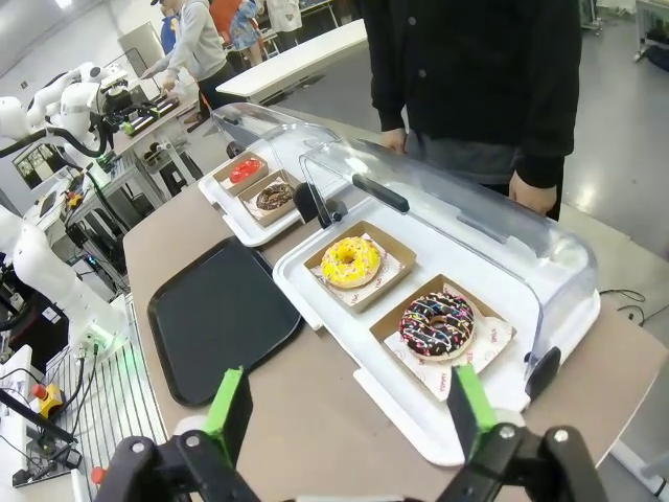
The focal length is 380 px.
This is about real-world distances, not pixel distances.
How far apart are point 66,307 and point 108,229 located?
1913mm

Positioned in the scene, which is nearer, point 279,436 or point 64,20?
point 279,436

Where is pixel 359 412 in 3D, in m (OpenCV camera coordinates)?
(0.030, 0.191, 0.443)

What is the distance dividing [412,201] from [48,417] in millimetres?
1097

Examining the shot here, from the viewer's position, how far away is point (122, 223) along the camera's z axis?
2.220 m

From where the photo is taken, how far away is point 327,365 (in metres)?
0.507

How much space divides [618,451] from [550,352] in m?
0.943

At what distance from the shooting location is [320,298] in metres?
0.587

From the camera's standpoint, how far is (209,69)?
213.1 centimetres

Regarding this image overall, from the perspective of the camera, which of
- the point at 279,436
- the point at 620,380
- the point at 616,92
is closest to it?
the point at 620,380

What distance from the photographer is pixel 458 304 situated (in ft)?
1.477

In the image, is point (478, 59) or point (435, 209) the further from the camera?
point (478, 59)

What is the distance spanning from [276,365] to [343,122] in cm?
290.7

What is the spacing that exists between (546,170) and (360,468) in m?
0.496

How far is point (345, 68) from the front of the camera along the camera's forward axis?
4290mm

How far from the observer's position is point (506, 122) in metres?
0.594

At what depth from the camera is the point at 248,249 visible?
0.756 m

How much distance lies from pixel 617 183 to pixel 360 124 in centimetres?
202.6

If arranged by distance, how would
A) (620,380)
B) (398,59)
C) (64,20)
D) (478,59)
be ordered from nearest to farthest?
(620,380), (478,59), (398,59), (64,20)

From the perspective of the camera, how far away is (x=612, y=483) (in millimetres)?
755

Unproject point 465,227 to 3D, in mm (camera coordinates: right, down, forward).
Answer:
(127, -30, 353)

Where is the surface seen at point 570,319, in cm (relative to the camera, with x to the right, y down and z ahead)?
(25.3, 6.6, 34.9)

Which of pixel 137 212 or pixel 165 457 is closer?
pixel 165 457
